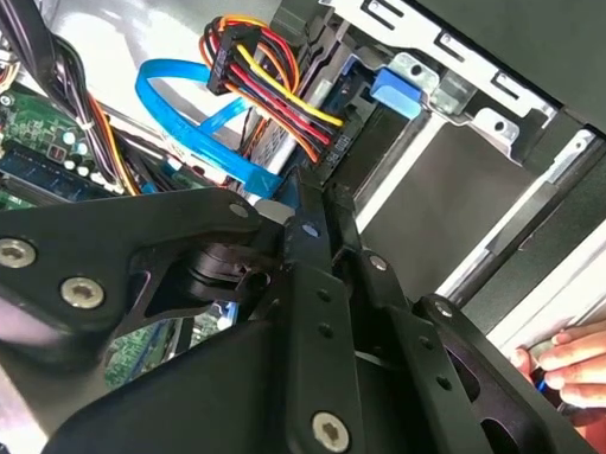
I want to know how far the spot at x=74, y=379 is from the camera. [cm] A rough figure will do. 7 cm
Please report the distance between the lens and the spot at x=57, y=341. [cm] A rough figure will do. 7 cm
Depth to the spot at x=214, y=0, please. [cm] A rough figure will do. 28 cm
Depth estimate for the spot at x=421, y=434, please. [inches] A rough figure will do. 3 in
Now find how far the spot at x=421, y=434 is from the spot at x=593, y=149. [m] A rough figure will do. 0.12 m
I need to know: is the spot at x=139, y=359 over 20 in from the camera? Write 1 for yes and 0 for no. 0
